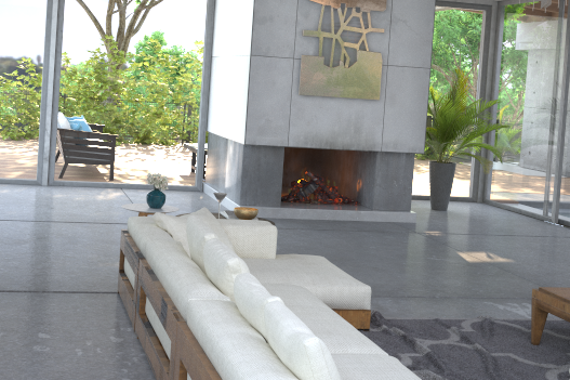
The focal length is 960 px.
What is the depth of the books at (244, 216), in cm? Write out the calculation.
Edges: (219, 212), (257, 214)
Physical size ≈ 28.4 cm
Apparent size = √((257 − 219)² + (214 − 212)²) = 38 px
Depth = focal length × physical size / apparent size = 960 × 28.4 / 38 = 717.5 cm
